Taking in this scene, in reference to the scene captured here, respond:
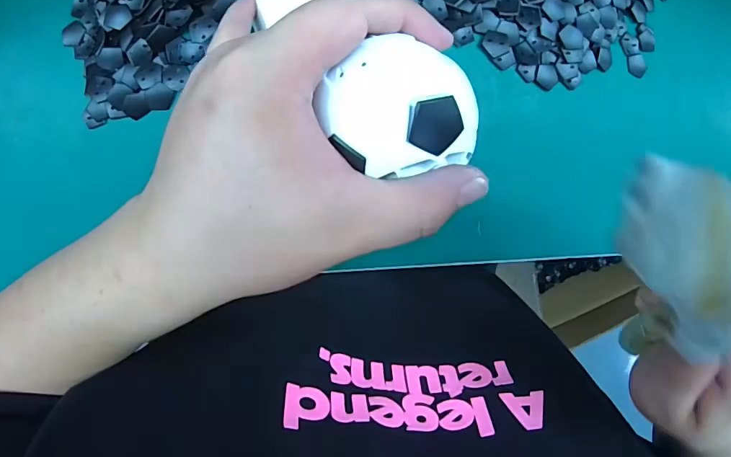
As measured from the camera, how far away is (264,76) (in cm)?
12.0

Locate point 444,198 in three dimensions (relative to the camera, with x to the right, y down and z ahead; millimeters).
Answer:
(26, -10, 146)

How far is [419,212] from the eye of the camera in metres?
0.14

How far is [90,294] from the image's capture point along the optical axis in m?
0.15

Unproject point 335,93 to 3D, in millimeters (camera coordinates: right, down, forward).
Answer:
(-9, -43, 136)

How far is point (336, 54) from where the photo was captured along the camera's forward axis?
0.435 feet

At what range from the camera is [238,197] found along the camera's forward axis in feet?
0.42

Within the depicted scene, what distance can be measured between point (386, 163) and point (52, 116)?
0.824 feet

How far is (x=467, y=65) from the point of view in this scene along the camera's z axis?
278 mm

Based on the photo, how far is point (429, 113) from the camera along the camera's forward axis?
0.421 ft

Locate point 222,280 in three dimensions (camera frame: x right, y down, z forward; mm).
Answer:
(-48, 17, 142)

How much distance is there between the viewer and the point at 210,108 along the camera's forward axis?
12.4 cm

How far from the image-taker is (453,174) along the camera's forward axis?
0.480ft
